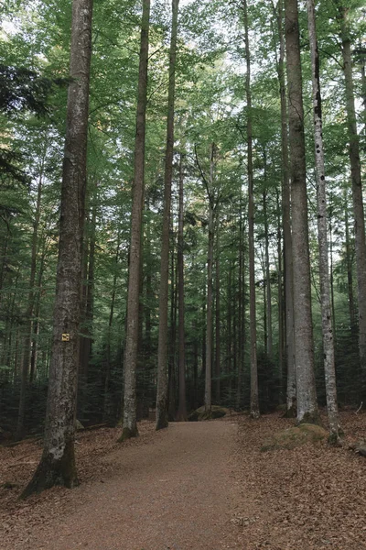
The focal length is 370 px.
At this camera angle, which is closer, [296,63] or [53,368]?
[53,368]

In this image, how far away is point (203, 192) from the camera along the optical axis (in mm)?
24000

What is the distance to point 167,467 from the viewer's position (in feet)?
23.8

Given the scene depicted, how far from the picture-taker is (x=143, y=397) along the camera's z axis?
1967cm

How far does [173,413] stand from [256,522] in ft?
64.6

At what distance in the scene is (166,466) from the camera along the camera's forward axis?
7441 mm

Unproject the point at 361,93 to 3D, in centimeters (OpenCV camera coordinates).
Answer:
(695, -706, 1431)

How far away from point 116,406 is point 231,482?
1854 cm

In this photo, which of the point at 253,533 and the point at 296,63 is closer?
the point at 253,533

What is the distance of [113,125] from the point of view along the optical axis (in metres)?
12.8

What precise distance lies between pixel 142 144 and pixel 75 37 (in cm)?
475

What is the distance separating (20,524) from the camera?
15.4 feet

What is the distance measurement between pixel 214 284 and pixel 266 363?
10.2 metres

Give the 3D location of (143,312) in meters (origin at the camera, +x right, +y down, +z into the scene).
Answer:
(-2.34, 2.18, 21.67)

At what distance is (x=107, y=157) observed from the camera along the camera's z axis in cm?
1456

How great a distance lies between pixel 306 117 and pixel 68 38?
12.4m

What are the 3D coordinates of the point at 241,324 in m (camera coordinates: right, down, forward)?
(4.42, 3.79, 28.02)

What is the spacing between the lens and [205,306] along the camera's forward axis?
3064 centimetres

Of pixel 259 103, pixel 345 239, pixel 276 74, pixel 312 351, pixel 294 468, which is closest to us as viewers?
pixel 294 468

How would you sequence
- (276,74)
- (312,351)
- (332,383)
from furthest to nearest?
(276,74) → (312,351) → (332,383)

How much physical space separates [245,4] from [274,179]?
7.60 meters

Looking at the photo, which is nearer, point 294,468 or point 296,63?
point 294,468

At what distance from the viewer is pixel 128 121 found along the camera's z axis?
44.9 feet
